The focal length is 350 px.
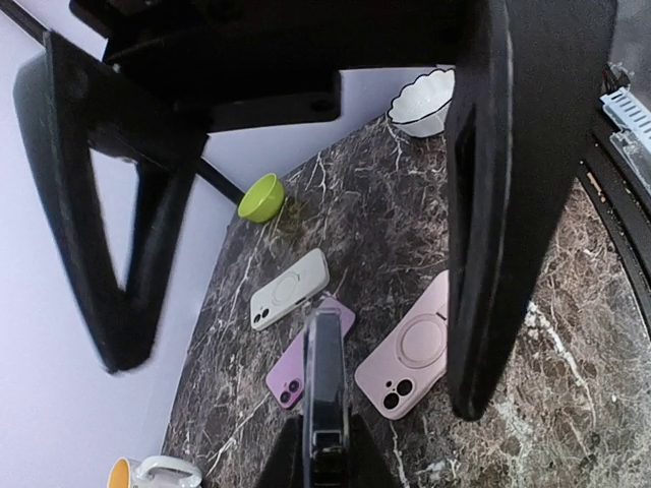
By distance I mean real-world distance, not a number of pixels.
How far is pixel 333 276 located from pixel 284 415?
198mm

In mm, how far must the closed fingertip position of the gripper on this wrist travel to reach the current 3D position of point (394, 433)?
240

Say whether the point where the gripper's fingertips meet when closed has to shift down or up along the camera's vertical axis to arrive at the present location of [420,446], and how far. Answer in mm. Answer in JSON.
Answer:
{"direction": "down", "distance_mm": 123}

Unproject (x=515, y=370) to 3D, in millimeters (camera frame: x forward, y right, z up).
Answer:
(246, 164, -105)

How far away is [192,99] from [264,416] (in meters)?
0.412

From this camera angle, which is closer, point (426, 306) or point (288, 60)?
point (288, 60)

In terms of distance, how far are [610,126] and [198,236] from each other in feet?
2.763

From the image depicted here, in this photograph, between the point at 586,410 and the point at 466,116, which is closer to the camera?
the point at 466,116

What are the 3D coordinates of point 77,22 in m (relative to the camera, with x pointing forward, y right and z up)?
(0.588, -0.582, 0.539)

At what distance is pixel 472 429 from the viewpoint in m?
0.242

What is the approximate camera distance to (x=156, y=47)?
0.242 feet

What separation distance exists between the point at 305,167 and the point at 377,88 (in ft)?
0.756

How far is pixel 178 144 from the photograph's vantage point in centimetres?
9.9

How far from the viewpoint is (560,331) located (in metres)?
0.234

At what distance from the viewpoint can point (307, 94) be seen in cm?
9.2

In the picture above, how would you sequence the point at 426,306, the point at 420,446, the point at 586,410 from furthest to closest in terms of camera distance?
the point at 426,306, the point at 420,446, the point at 586,410

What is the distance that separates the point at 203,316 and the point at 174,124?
0.649 m

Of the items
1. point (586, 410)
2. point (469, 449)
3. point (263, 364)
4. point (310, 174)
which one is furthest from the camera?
point (310, 174)

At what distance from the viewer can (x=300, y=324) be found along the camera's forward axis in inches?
18.45

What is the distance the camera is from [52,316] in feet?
1.619

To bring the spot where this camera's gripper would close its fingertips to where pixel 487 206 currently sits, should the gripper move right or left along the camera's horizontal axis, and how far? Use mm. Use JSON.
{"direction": "right", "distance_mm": 21}

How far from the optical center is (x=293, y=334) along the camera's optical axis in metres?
0.465

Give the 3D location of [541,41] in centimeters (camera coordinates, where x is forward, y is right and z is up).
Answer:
(3.5, 3.0, 2.7)

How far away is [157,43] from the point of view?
0.239 feet

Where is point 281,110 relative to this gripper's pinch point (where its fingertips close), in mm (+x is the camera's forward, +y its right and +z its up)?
(8, -13, 95)

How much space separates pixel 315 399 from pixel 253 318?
18.16 inches

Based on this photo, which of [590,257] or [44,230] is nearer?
[590,257]
